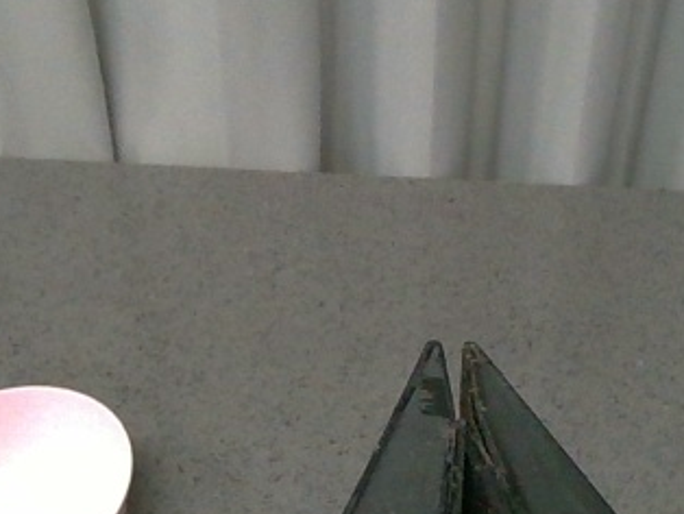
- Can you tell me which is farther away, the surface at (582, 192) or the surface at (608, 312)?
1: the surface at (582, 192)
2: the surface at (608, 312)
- 1
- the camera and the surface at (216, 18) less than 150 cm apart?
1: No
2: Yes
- 2
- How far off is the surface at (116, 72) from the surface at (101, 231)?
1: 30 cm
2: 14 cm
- 2
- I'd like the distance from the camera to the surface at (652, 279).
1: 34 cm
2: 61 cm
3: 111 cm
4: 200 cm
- 2
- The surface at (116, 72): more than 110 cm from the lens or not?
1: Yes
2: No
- 2
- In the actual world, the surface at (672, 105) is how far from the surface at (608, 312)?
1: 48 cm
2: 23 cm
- 2
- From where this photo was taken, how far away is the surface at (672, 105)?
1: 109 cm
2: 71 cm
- 2
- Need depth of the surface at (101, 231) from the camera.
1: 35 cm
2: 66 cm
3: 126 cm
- 2
